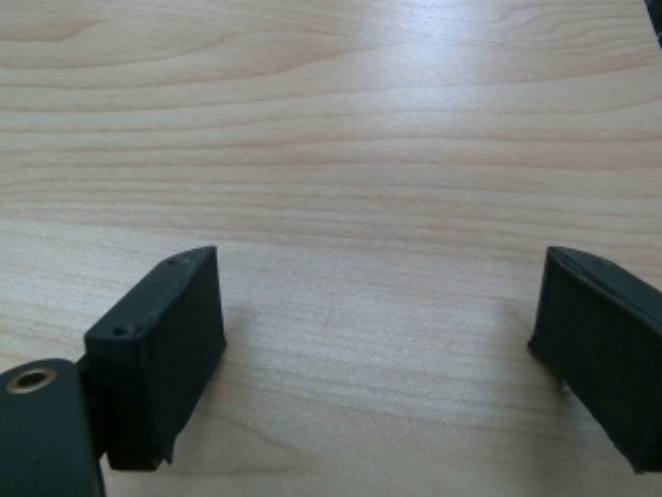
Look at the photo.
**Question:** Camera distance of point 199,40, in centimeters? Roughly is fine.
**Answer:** 16 cm.

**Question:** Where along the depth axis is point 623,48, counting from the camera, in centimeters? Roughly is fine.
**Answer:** 15 cm.

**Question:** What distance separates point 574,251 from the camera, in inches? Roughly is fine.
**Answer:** 3 in.

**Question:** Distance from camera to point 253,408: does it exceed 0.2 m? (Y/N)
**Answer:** N.

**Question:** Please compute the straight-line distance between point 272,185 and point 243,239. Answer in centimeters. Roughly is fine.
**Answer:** 2 cm.

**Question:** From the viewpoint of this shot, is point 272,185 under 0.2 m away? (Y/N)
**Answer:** Y.

